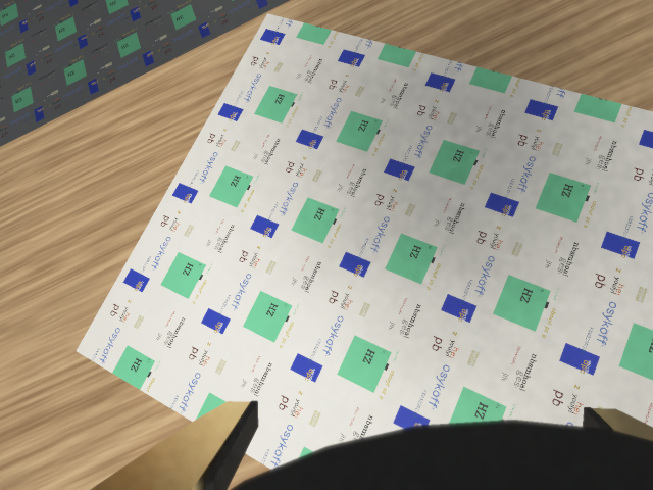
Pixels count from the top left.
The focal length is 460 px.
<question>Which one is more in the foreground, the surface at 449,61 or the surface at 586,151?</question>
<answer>The surface at 586,151</answer>
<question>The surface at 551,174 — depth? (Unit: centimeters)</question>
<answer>About 19.9 cm</answer>
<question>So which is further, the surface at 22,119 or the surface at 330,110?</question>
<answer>The surface at 22,119</answer>
